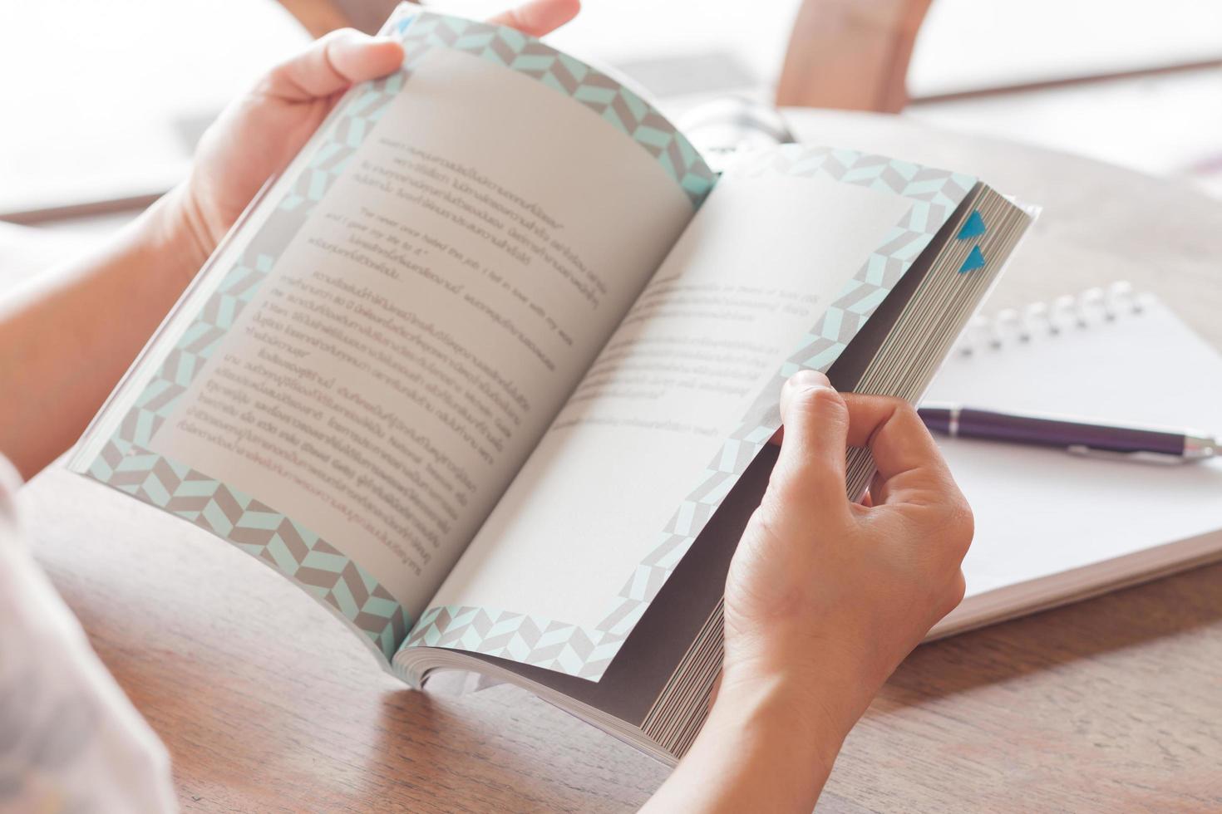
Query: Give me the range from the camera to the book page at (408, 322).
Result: 19.3 in.
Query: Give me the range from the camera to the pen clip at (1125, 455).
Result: 21.7 in.
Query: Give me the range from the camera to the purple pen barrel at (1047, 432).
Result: 21.6 in.
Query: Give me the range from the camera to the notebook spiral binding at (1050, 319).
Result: 24.1 in.
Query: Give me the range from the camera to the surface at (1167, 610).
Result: 20.6 in.
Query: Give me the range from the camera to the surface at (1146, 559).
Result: 20.6 in.
